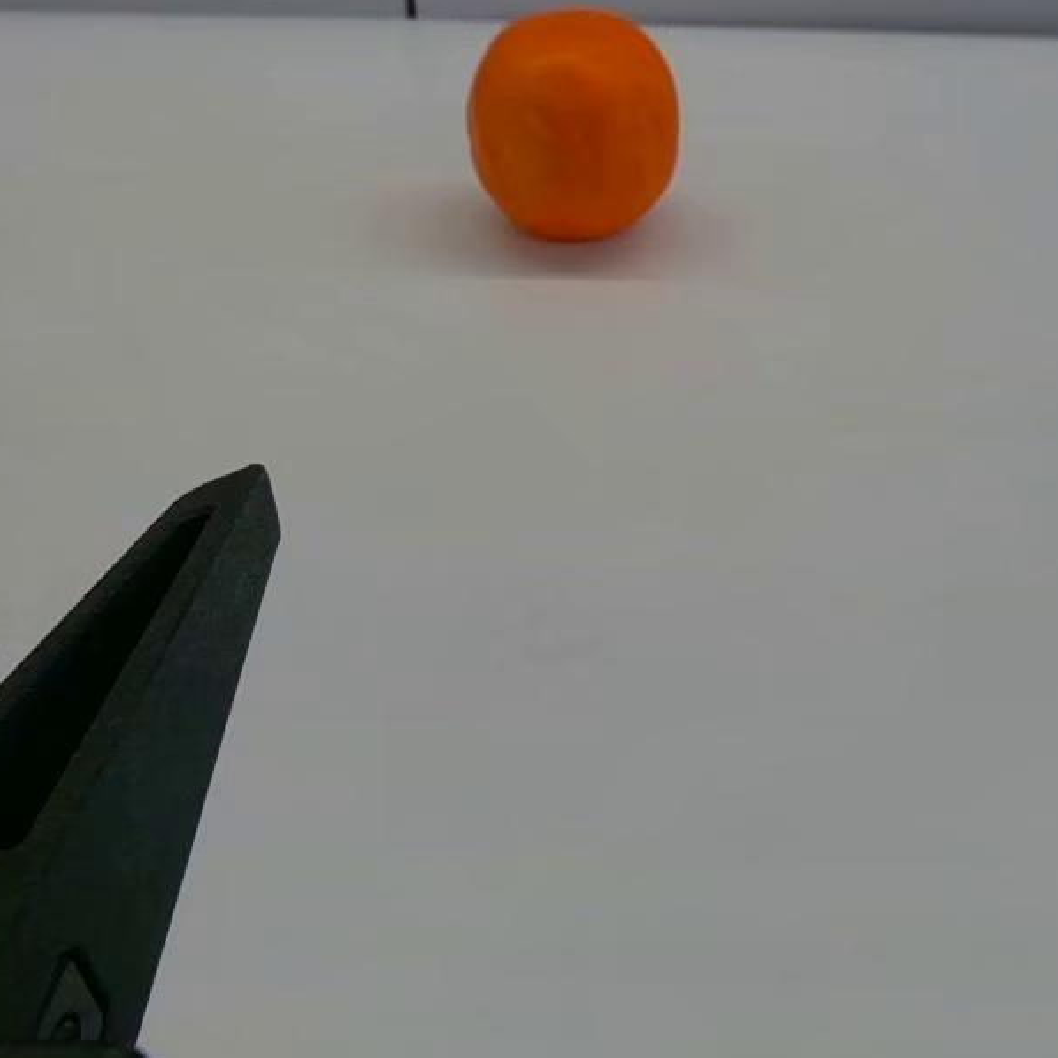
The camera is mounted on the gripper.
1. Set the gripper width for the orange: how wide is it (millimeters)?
71 millimetres
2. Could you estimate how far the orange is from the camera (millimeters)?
366 millimetres
